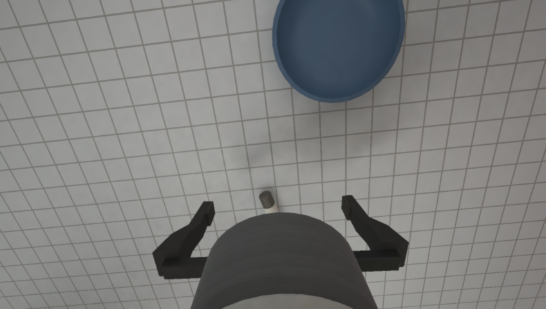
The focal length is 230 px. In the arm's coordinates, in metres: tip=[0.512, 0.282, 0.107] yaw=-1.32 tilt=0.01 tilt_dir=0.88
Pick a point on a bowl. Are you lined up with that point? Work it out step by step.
Bowl: pixel (337, 45)
Spot straight below the gripper: (276, 177)
Offset right in the image ~ 0.046 m
Offset up in the image ~ 0.104 m
Image right, in the arm's axes = (cos(yaw), sin(yaw)) = (cos(-1.32), sin(-1.32)) = (0.248, -0.969)
Image up, in the arm's axes = (-sin(yaw), cos(yaw)) = (0.969, 0.248)
Move = offset right * image right + offset up * image up = 0.046 * (0.248, -0.969) + 0.104 * (0.969, 0.248) = (0.112, -0.019) m
Goal = tip + move = (0.512, 0.282) + (0.112, -0.019) = (0.624, 0.263) m
Distance to move = sqrt(0.112**2 + (-0.019)**2) = 0.114 m
Lined up (within 0.02 m)? 0.114 >= 0.02, so no
